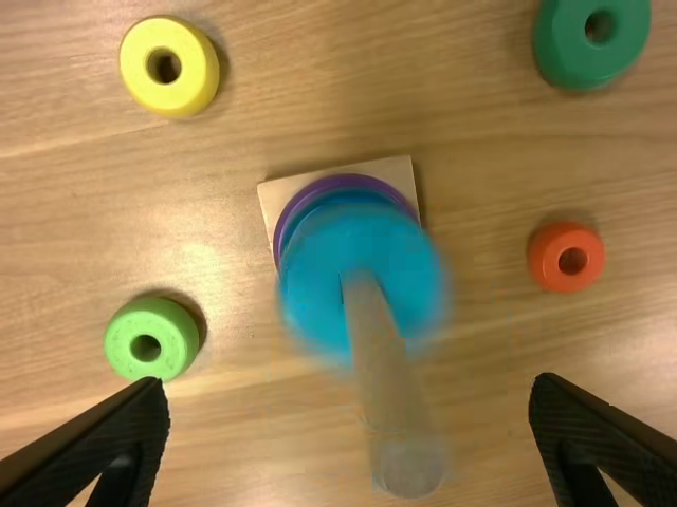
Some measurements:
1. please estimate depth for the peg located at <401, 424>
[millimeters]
about 75mm
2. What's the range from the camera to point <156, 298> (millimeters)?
about 249mm
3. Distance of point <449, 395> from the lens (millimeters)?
about 280mm
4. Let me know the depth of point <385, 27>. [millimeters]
about 220mm
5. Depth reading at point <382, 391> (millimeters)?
about 85mm
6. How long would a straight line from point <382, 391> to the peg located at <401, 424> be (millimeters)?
about 11mm
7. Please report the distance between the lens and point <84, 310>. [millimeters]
about 253mm
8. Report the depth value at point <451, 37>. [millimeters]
about 223mm
